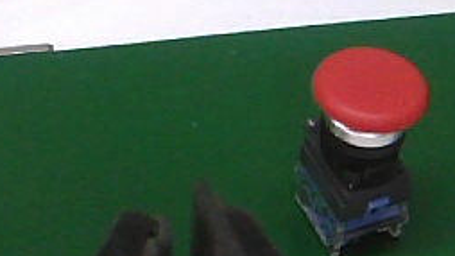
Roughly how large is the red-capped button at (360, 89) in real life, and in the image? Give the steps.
Real size ≈ 3.8 cm
Edge pixels: (314, 89), (429, 89)
Size in the image = 429 - 314 = 115 px
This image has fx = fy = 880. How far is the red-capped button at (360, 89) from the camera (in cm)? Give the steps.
Depth = focal length × real size / size in the image = 880 × 3.8 / 115 = 29.1 cm
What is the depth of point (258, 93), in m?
0.40
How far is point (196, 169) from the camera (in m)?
0.37
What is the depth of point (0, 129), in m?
0.38
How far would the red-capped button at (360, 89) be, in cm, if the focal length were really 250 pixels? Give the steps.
Depth = focal length × real size / size in the image = 250 × 3.8 / 115 = 8.3 cm
